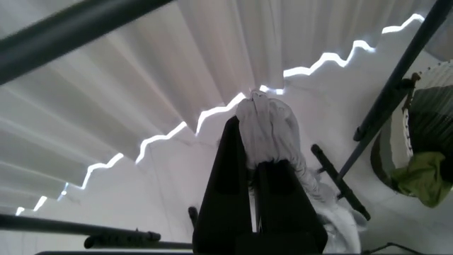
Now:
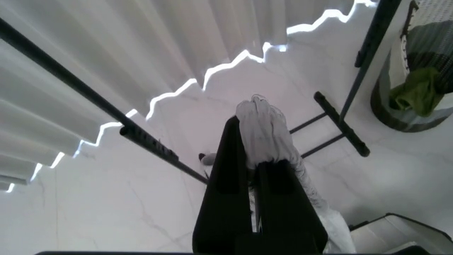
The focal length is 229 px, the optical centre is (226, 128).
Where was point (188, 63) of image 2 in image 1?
[180, 110]
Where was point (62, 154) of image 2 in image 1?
[45, 198]
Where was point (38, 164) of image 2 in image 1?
[20, 208]
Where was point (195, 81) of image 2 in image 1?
[187, 125]
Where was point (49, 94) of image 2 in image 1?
[32, 142]
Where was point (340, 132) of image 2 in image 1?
[338, 192]
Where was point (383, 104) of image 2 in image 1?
[384, 170]
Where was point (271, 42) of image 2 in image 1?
[267, 85]
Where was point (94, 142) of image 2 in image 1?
[80, 185]
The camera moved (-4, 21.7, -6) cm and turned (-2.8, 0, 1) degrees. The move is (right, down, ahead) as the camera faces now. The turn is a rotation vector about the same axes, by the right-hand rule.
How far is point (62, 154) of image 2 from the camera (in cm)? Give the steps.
Same point in image 1: (45, 198)
Lens distortion: too large to triangulate
Estimated depth ≈ 153.3 cm
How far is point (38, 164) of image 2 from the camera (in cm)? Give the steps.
Same point in image 1: (20, 208)
Lens distortion: too large to triangulate
Estimated depth ≈ 151.3 cm
